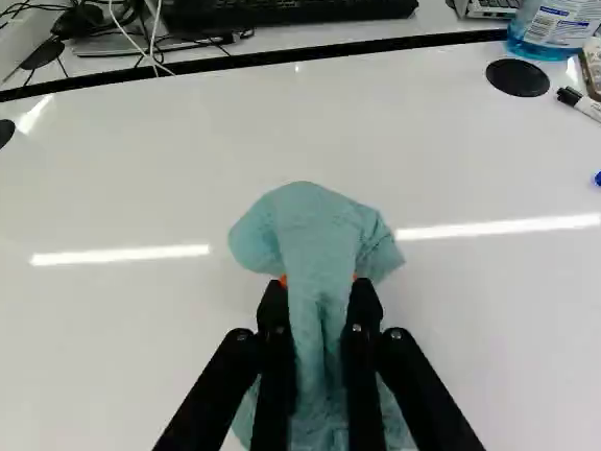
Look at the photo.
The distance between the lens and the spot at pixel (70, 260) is 27.7 cm.
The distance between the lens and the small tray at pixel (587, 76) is 32.4 cm.
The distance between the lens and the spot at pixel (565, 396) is 17.4 cm.
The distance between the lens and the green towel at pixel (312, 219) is 14.8 cm.
